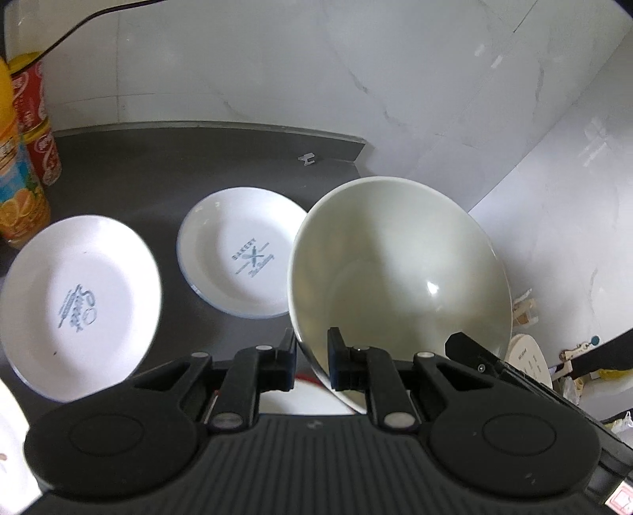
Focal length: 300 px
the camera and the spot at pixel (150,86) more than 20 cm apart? yes
